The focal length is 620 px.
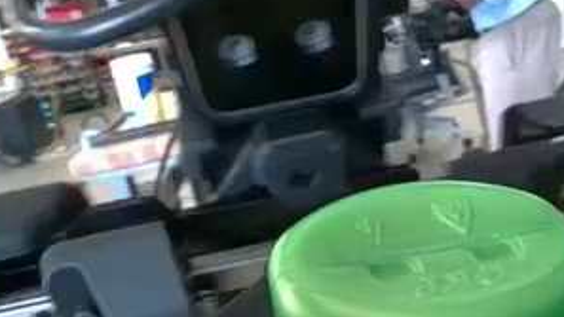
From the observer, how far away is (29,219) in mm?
161

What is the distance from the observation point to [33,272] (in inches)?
6.36

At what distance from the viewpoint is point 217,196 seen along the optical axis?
17.1 centimetres

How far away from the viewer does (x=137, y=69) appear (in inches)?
73.89

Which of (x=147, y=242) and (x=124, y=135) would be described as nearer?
(x=147, y=242)

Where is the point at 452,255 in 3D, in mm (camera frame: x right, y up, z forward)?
(20, -11, 70)

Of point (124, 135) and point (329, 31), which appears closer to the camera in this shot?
point (329, 31)

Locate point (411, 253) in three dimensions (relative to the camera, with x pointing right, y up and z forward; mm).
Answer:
(15, -11, 72)

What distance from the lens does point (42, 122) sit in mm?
5075

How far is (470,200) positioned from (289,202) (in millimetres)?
91

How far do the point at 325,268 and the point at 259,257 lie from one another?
3.74 inches

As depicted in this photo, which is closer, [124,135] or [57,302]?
[57,302]

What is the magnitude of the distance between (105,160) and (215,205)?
1.62 m

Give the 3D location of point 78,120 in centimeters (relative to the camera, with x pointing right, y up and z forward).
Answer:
(-162.9, 30.2, 518.2)

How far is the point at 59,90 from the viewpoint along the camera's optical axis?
16.715 feet

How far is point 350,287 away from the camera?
2.67 inches

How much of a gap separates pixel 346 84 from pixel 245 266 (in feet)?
0.18

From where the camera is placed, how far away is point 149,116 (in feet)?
6.20

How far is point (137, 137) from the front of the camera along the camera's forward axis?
1.84 meters

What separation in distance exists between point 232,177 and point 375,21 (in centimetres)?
5.6

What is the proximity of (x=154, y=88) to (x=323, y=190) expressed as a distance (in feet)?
5.81
